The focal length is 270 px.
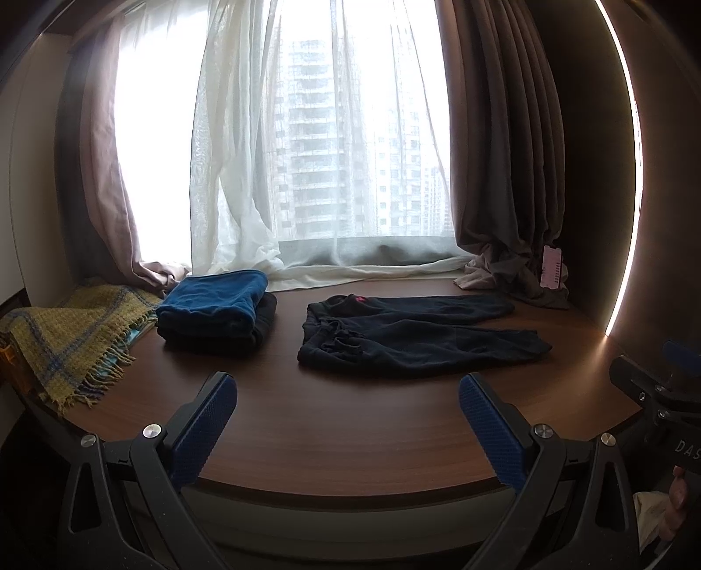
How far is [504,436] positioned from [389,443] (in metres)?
0.283

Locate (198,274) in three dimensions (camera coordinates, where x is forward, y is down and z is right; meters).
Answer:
(0.739, -0.069, -0.461)

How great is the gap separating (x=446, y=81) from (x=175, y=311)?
0.846 metres

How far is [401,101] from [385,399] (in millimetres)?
740

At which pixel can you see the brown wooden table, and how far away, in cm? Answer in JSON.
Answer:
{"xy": [342, 425], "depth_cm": 34.3}

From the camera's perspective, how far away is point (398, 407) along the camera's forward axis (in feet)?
1.212

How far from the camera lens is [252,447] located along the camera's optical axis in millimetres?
304

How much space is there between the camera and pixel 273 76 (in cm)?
55.6

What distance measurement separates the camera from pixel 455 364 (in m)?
0.423

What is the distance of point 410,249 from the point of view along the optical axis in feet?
2.850

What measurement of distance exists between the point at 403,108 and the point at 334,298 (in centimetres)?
56.6

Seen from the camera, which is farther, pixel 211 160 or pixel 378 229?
pixel 378 229

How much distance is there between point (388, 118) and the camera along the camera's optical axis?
24.80 inches

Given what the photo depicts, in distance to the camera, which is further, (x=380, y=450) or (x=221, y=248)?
(x=221, y=248)

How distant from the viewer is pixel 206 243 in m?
0.721

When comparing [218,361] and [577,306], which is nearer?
[218,361]

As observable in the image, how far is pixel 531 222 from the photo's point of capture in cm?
56.2

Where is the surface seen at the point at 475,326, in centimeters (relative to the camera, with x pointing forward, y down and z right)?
(54.9, 6.7, 28.6)

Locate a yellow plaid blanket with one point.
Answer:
[65, 342]
